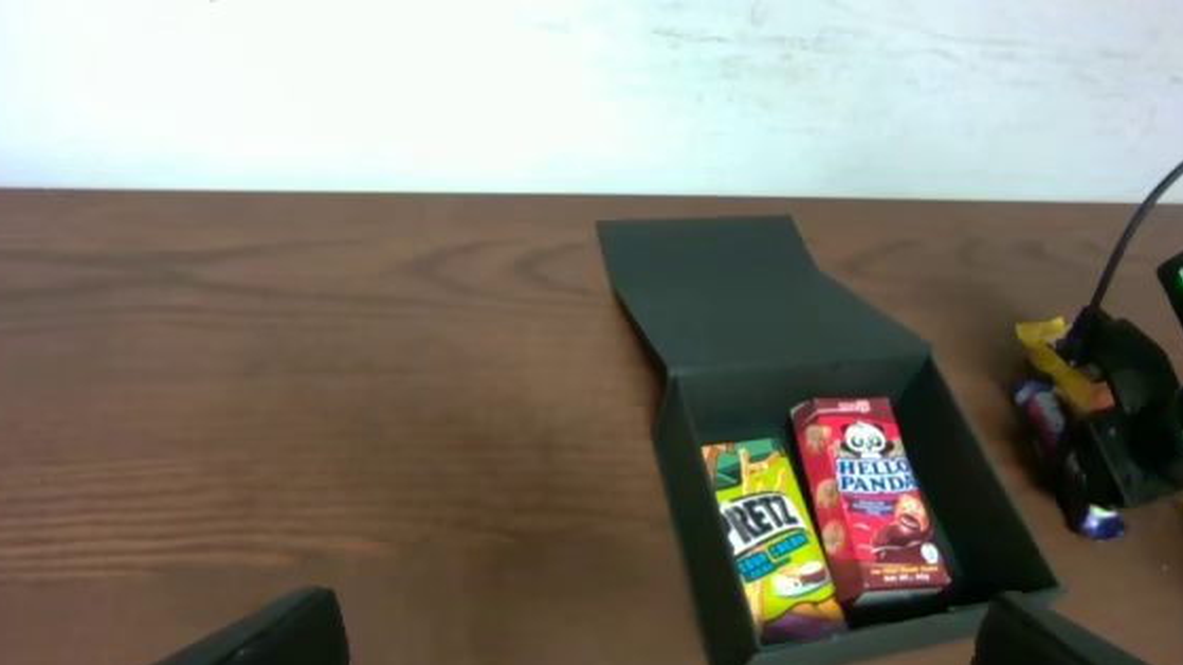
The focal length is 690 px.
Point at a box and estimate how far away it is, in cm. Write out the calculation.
Pixel: (765, 339)
Edge pixels: (658, 462), (947, 387)
Size in the image = sqrt((947 - 658)**2 + (462 - 387)**2) = 299 px
Actual size ~ 21.1 cm
Distance = focal length * actual size / size in the image = 690 * 21.1 / 299 = 48.7 cm
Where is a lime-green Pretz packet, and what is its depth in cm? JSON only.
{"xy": [765, 517], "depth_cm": 44.8}
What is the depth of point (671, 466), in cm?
47.5
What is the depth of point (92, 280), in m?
0.52
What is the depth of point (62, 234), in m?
0.54
